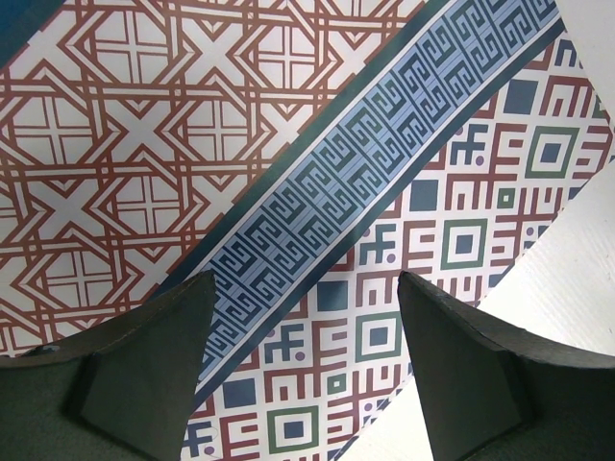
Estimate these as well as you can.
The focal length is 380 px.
Need depth of the point at x=247, y=385 from the camera.
It's 0.172 m away.
nearer the camera? the point at x=528, y=394 or the point at x=153, y=165
The closer one is the point at x=528, y=394.
Please report the distance between the lens and the point at x=149, y=107.
Somewhere near 0.132 m.
